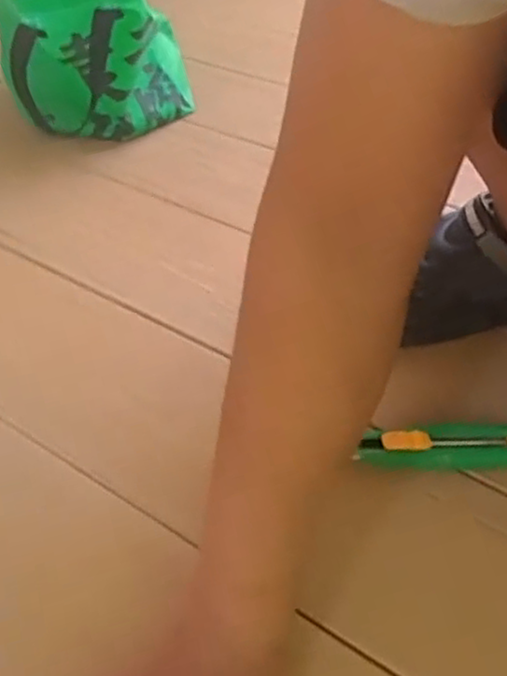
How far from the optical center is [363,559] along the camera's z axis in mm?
481

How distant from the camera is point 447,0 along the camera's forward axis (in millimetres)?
215

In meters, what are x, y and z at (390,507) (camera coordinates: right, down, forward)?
(0.096, 0.117, 0.498)

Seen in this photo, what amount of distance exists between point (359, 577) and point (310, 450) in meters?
0.145

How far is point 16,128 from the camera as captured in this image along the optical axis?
82.4cm

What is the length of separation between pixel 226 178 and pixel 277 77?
0.901 feet

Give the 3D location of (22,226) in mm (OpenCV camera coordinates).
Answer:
(-242, -118, 704)

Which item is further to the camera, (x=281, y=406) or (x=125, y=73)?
(x=125, y=73)

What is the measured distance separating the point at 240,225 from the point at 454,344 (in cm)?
26.0

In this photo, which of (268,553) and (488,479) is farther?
(488,479)

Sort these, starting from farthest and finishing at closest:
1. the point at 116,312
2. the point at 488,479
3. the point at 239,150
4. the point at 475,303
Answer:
1. the point at 239,150
2. the point at 116,312
3. the point at 475,303
4. the point at 488,479

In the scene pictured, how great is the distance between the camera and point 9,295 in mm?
657

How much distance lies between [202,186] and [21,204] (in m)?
0.201

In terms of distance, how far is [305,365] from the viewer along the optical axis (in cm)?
36.5

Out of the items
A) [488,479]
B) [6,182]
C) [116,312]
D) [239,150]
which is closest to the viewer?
[488,479]

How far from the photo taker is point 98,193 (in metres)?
0.753

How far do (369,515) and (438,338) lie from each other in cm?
18.6

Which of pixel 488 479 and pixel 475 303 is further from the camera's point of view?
pixel 475 303

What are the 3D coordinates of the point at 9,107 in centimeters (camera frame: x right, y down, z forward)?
(-33.2, -31.4, 89.6)

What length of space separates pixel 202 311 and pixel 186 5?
28.52 inches

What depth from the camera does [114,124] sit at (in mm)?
832

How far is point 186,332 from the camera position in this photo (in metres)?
0.617

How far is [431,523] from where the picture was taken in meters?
0.499
